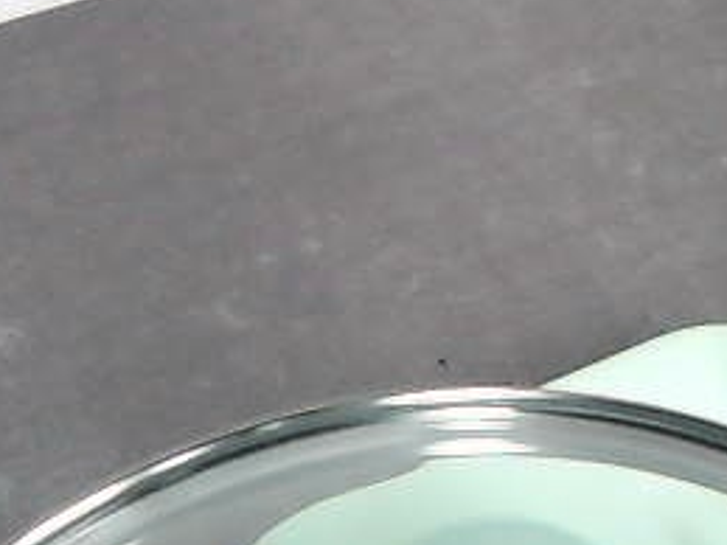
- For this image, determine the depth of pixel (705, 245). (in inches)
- 19.3 in
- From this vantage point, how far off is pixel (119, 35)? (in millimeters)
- 619 mm
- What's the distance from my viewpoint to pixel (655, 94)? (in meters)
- 0.555 m
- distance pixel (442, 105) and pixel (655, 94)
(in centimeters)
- 9.4 cm
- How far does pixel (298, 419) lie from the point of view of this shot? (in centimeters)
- 18.2 cm
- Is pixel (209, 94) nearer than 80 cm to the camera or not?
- yes
